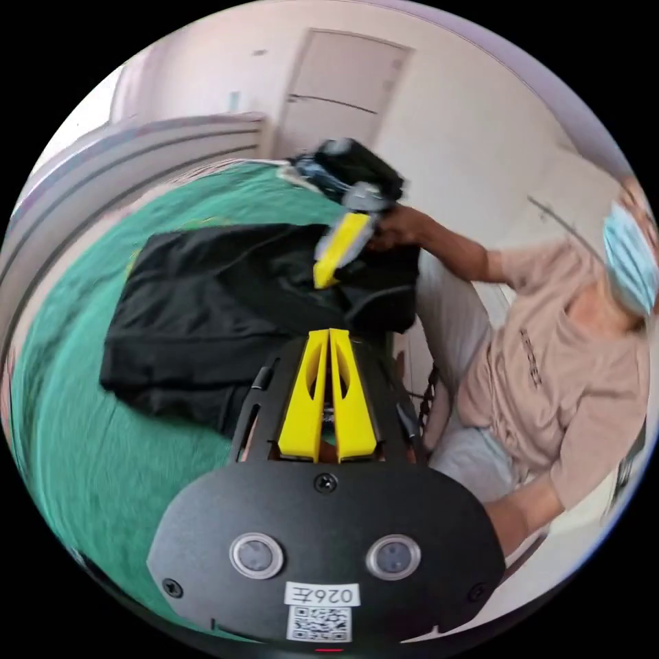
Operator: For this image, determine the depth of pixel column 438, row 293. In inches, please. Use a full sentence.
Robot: Measured from the camera, pixel column 438, row 293 is 18.5in away.
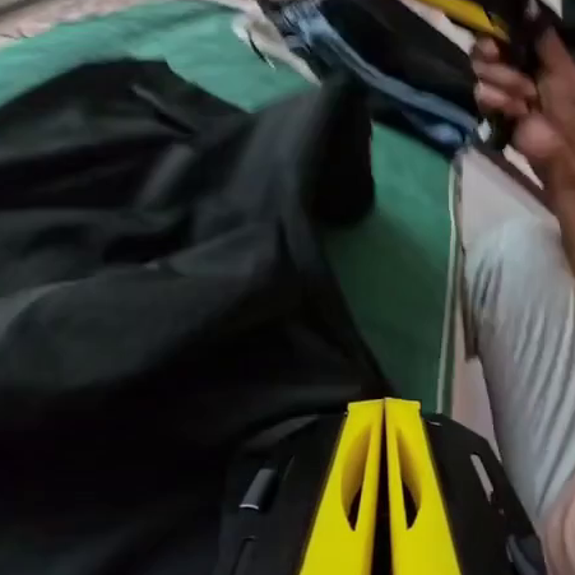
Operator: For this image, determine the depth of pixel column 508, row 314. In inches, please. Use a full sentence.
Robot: Measured from the camera, pixel column 508, row 314 is 16.8in away.
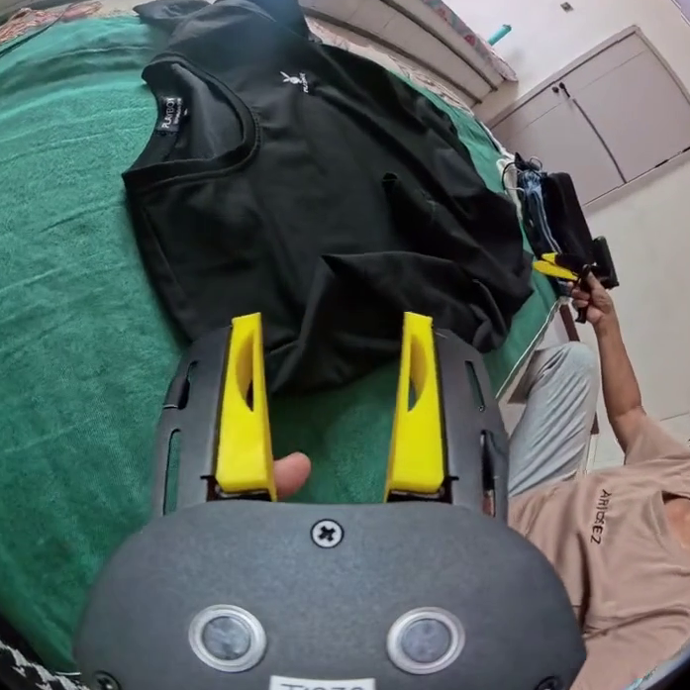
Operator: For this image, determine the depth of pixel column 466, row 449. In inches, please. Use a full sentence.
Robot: Measured from the camera, pixel column 466, row 449 is 2.8in away.
